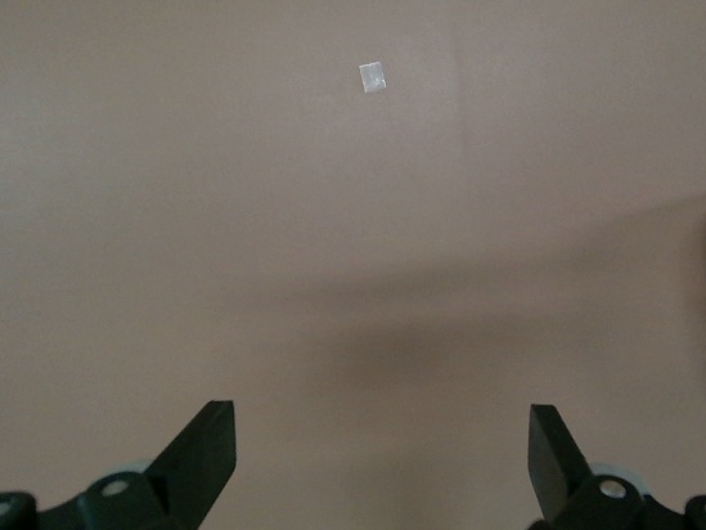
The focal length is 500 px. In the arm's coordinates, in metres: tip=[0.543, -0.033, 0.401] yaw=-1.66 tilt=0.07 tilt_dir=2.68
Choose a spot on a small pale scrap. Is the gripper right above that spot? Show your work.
Small pale scrap: pixel (373, 77)
Spot straight below the gripper: (416, 225)
Gap right in the image ~ -0.044 m
Gap up in the image ~ 0.165 m
Image right, in the arm's axes = (cos(yaw), sin(yaw)) = (cos(-1.66), sin(-1.66)) = (-0.089, -0.996)
Image up, in the arm's axes = (-sin(yaw), cos(yaw)) = (0.996, -0.089)
Move = gap right * image right + gap up * image up = -0.044 * (-0.089, -0.996) + 0.165 * (0.996, -0.089) = (0.168, 0.029) m
Target = tip + move = (0.543, -0.033) + (0.168, 0.029) = (0.711, -0.004) m
Length of the move = sqrt(0.168**2 + 0.029**2) = 0.170 m
Lined up (within 0.02 m)? 0.170 >= 0.02, so no
